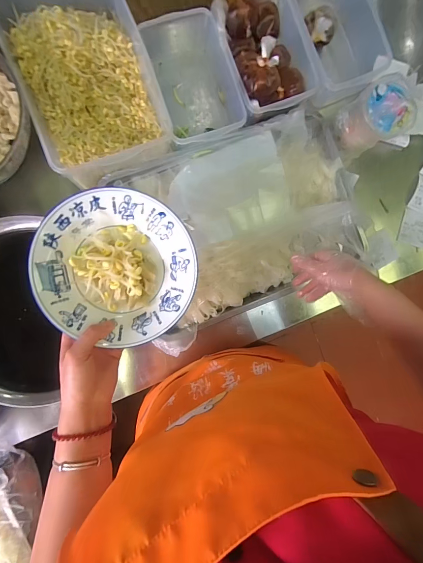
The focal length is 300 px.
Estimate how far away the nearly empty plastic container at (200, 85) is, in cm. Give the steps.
Endpoints: (174, 12), (213, 137)
True size ≈ 26.6 cm
Size in the image = √((213 - 174)² + (137 - 12)²) = 131 px
Distance from the camera = focal length × true size / size in the image = 300 × 26.6 / 131 = 60.9 cm
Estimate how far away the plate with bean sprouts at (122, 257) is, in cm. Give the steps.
Endpoints: (27, 267), (198, 267)
True size ≈ 22.4 cm
Size in the image = 198 - 27 = 171 px
Distance from the camera = focal length × true size / size in the image = 300 × 22.4 / 171 = 39.3 cm
